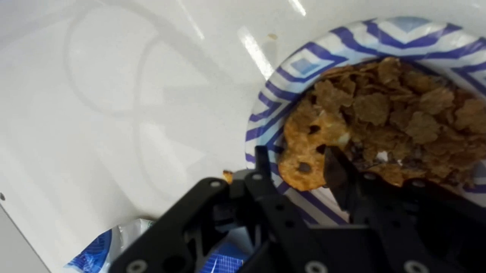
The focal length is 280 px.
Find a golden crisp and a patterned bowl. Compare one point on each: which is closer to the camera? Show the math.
Golden crisp: pixel (372, 104), depth ≈ 15.5 cm
Patterned bowl: pixel (431, 44), depth ≈ 12.7 cm
Depths: 12.7 < 15.5
Closer to the camera: patterned bowl
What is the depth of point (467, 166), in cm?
14.7
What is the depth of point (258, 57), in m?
0.184
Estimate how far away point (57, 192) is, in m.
0.315
